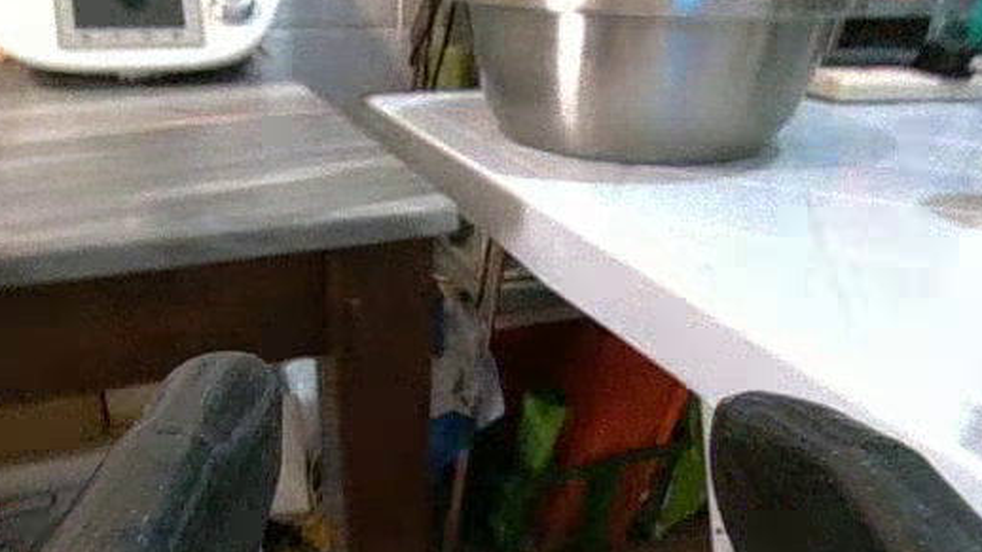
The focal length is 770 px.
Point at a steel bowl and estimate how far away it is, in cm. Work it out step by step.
Pixel: (618, 69)
Opposite edges: (482, 66), (810, 72)
Apparent span = sqrt((810 - 482)**2 + (72 - 66)**2) = 328 px
Actual span ~ 21.3 cm
Distance = focal length * actual span / apparent span = 770 * 21.3 / 328 = 50.0 cm
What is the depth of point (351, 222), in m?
0.393
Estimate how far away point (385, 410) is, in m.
0.482
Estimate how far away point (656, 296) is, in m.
0.333
